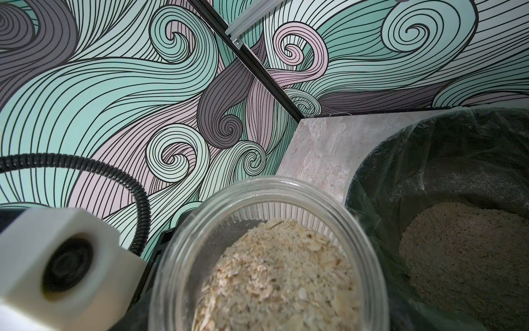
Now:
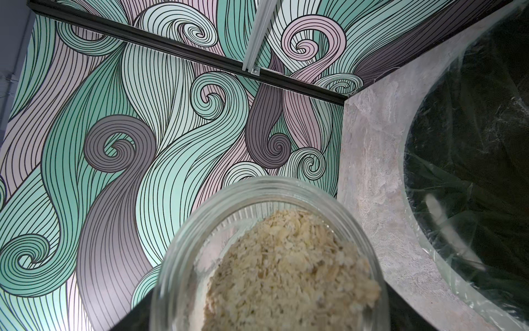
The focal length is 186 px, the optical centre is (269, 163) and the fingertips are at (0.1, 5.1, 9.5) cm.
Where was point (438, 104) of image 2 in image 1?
[387, 152]
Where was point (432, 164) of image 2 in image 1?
[366, 194]
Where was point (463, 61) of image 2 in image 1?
[414, 130]
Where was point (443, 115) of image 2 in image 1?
[385, 161]
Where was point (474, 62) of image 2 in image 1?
[418, 134]
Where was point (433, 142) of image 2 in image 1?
[372, 178]
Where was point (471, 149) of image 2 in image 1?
[386, 194]
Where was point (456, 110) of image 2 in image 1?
[393, 162]
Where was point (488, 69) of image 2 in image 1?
[421, 143]
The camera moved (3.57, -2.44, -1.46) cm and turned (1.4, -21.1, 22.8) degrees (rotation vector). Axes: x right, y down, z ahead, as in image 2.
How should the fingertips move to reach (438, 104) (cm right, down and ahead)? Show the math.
Same point in image 1: (387, 152)
Lens distortion: small
With the camera's turn undone = (387, 152) rotated by (-1.4, 21.1, -22.8) degrees = (495, 74)
Disparity in x = 495 − 438 = 57 px
Pixels from centre = 495 − 269 = 226 px
Depth = (focal length × move right − pixels from centre × move ahead) / disparity = (186 × 3.57 − 226 × (-1.46)) / 57 = (664.02 − (-329.96)) / 57 = 993.98 / 57 = 17.4 cm
Right of the camera ≈ 15.9 cm
Down from the camera ≈ -5.2 cm
From the fingertips = (right, down, depth) − fingertips = (15.9, -5.2, 17.4) − (0.1, 5.1, 9.5) = (15.8, -10.3, 7.9) cm
Is that point where the fingertips would close? no
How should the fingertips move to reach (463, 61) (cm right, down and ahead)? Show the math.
Same point in image 1: (414, 130)
Lens distortion: small
With the camera's turn undone = (414, 130) rotated by (-1.4, 21.1, -22.8) degrees = (530, 24)
Disparity in x = 530 − 463 = 67 px
Pixels from centre = 530 − 269 = 261 px
Depth = (focal length × move right − pixels from centre × move ahead) / disparity = (186 × 3.57 − 261 × (-1.46)) / 67 = (664.02 − (-381.06)) / 67 = 1045.08 / 67 = 15.6 cm
Right of the camera ≈ 16.4 cm
Down from the camera ≈ -8.1 cm
From the fingertips = (right, down, depth) − fingertips = (16.4, -8.1, 15.6) − (0.1, 5.1, 9.5) = (16.3, -13.2, 6.1) cm
Is that point where the fingertips would close? no
